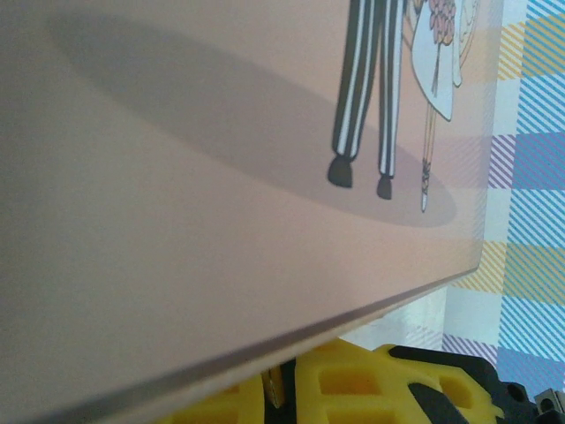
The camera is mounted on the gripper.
Prompt: Depth reading at point <525, 204>?
Response: approximately 54.3 centimetres

Prompt: Guess how far point <360, 364> is from the lens.
Response: approximately 6.9 centimetres

Prompt: depth of point <540, 313>
Response: approximately 53.6 centimetres

